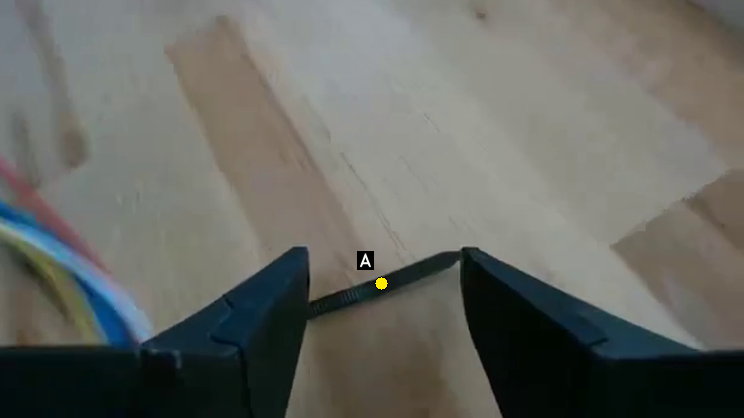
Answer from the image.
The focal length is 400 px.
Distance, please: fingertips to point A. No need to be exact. roughly 1cm
